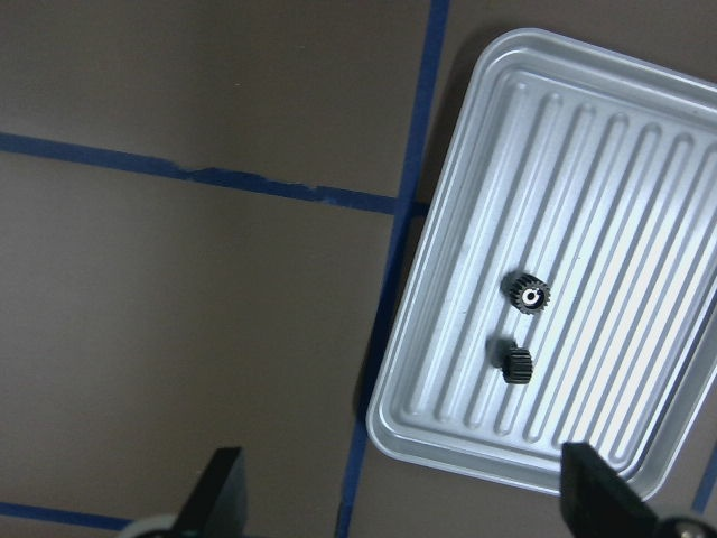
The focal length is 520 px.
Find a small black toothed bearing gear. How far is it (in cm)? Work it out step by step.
Position in the image: (529, 291)
Endpoints: (512, 285), (545, 304)
Size in pixels = √((545 - 512)² + (304 - 285)²) = 38 px
Actual size ≈ 2.2 cm
Distance = focal length · actual size / size in pixels = 520 · 2.2 / 38 = 30.1 cm
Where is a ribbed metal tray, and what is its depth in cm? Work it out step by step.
Position in the image: (578, 178)
Endpoints: (513, 484), (641, 62)
Size in pixels = √((641 - 513)² + (484 - 62)²) = 441 px
Actual size ≈ 26.0 cm
Distance = focal length · actual size / size in pixels = 520 · 26.0 / 441 = 30.7 cm
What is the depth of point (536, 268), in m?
0.309
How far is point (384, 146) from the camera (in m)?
0.291
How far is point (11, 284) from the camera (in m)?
0.307
